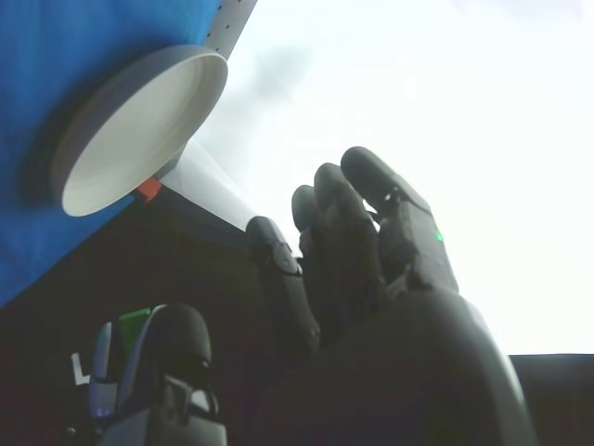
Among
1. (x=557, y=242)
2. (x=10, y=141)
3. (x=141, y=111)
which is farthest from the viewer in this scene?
(x=557, y=242)

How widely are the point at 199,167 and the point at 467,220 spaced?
0.46 meters

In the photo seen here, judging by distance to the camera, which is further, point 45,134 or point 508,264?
point 508,264

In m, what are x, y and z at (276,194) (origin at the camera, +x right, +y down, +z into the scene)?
(-0.074, -0.076, 0.540)

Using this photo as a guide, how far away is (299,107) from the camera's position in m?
0.40

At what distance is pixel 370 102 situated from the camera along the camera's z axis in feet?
1.23

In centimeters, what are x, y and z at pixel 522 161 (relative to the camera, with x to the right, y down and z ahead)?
(25.6, -9.5, 38.0)

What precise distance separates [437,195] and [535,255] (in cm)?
19.5

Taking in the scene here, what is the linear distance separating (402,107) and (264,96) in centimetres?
17.7

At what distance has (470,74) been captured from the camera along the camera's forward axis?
32.1cm

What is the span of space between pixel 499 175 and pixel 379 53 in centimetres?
22.1

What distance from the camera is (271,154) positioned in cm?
47.6

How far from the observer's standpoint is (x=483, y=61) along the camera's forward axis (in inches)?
12.16

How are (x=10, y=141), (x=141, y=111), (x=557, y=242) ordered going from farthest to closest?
(x=557, y=242), (x=141, y=111), (x=10, y=141)

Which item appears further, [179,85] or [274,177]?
[274,177]

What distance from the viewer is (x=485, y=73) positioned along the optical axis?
317 millimetres

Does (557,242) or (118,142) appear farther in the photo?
(557,242)

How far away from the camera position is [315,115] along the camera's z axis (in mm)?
408

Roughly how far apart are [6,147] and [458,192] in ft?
1.54

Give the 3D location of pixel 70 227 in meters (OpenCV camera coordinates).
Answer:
(-0.291, -0.012, 0.356)

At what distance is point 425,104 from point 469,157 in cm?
9.4

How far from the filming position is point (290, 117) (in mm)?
419

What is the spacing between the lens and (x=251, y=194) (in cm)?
55.8
